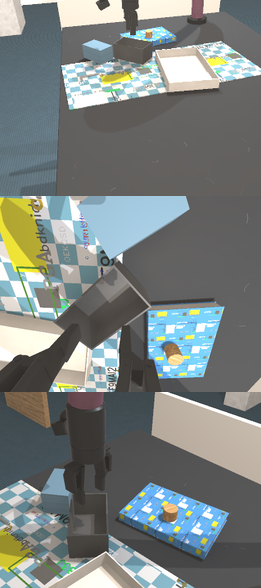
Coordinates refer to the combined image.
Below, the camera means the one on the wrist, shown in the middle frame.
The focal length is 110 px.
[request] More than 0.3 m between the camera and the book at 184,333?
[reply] no
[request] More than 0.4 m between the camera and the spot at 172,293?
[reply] no
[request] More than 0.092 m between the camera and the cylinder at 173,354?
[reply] yes
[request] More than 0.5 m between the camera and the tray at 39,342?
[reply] no
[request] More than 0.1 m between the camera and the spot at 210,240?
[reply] yes
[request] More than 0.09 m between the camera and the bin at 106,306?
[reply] yes
